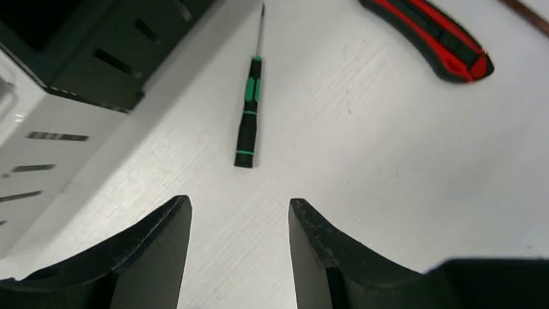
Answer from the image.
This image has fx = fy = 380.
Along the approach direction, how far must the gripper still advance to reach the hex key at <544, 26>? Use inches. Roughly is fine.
approx. 8 in

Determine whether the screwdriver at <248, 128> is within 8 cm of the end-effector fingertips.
no

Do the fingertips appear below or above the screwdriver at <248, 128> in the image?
below

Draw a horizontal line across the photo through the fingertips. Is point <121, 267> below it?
yes

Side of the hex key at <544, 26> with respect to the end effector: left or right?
right

